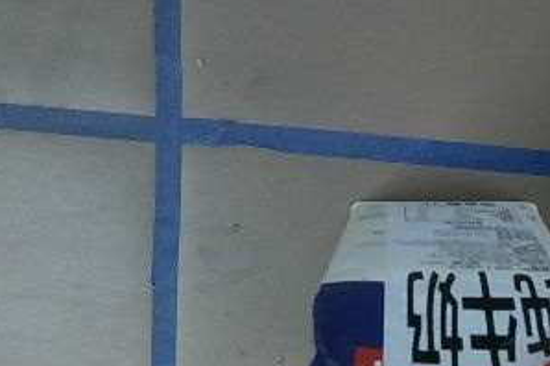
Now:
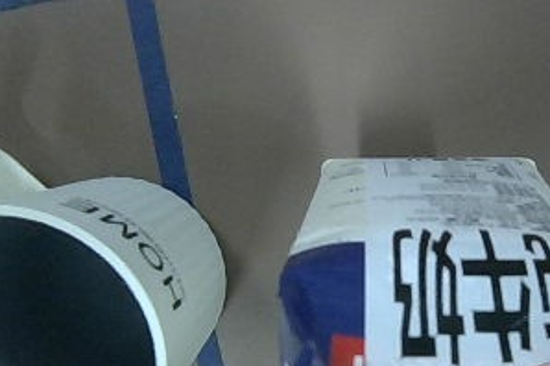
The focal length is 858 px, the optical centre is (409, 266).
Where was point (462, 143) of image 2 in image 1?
out of view
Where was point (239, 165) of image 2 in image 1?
out of view
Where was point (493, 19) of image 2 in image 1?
out of view
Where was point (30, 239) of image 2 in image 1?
out of view
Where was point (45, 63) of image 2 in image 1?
out of view
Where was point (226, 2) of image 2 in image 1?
out of view
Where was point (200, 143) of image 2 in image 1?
out of view
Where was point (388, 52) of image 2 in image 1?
out of view
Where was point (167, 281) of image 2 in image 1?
out of view
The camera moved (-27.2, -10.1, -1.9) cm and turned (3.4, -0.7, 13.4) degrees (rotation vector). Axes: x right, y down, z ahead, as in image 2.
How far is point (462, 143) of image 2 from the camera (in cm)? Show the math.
Match in image 1: out of view, so can't triangulate
Estimated depth ≈ 31.7 cm
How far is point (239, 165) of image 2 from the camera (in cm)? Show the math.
Match in image 1: out of view, so can't triangulate
Estimated depth ≈ 31.8 cm
